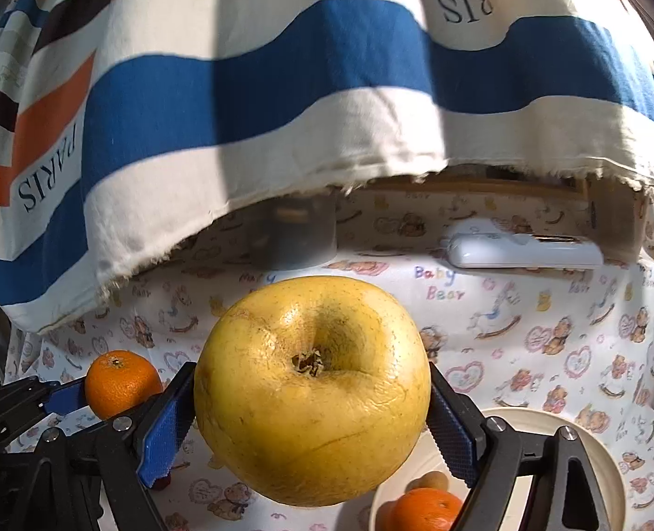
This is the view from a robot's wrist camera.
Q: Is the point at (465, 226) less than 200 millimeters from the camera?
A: No
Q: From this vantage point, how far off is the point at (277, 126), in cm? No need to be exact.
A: About 16 centimeters
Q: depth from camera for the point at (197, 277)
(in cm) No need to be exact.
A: About 22 centimeters
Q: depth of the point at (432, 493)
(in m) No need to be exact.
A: About 0.12 meters
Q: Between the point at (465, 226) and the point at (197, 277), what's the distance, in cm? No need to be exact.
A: About 26 centimeters
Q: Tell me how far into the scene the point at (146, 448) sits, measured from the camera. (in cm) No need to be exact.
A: About 5 centimeters
